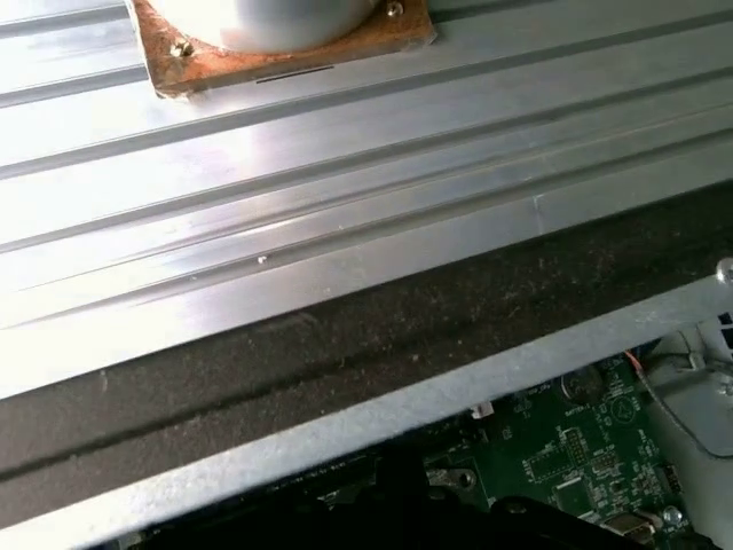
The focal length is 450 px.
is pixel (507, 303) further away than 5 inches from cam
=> No.
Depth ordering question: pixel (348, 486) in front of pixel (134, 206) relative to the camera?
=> Yes.
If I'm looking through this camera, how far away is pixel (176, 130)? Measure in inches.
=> 9.3 inches.
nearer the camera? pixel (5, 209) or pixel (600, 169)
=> Pixel (5, 209).
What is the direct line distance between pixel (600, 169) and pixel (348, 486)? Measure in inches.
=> 8.7 inches.
